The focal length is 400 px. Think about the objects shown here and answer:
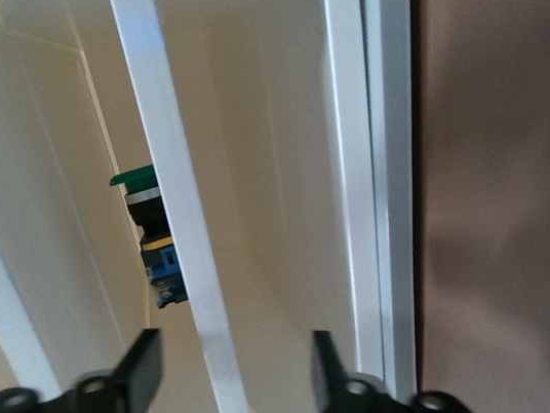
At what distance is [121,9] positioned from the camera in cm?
11.1

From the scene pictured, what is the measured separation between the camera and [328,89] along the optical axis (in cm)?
15.5

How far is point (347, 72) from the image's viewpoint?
5.62 inches

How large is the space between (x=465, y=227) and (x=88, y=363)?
168 millimetres

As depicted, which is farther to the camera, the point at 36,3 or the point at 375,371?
the point at 375,371

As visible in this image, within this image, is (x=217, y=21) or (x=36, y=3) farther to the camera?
(x=217, y=21)

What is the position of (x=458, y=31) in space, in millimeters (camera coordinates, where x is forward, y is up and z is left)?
(123, 53, -56)

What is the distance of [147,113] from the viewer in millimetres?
120

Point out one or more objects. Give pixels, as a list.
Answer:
- green-capped button [136, 178]

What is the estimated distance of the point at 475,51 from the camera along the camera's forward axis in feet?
0.390

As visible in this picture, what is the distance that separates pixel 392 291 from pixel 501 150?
0.253ft

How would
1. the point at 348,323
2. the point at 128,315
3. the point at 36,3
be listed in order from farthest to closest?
the point at 128,315, the point at 348,323, the point at 36,3

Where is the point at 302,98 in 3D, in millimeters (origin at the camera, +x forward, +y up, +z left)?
(191, 51, -13)

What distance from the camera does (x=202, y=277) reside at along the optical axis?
135 mm

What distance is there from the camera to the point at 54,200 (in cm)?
19.4

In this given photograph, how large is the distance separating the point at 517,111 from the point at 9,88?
19.4 centimetres

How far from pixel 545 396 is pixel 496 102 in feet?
0.295

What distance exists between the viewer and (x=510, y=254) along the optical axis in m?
0.124
